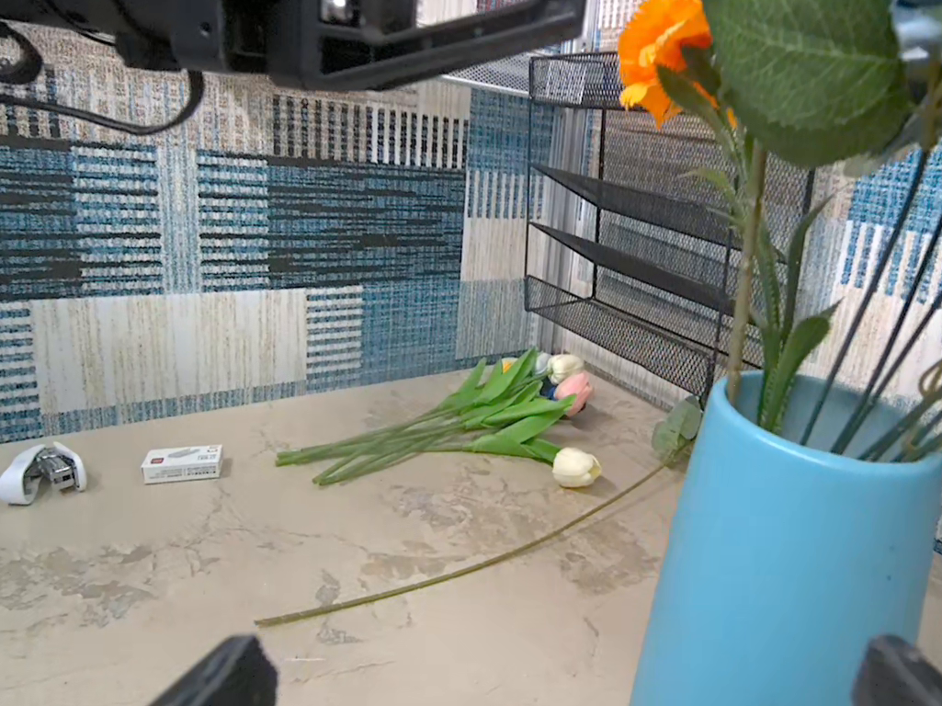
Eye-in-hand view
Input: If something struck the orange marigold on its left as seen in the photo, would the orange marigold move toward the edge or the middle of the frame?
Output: the edge
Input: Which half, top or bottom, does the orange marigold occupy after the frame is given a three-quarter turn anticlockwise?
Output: bottom
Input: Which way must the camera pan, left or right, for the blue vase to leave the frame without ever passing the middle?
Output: left
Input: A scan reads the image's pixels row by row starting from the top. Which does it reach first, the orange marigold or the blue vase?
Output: the orange marigold
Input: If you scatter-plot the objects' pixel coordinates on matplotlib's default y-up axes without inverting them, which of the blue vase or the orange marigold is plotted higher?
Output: the blue vase
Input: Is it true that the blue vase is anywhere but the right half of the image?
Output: no
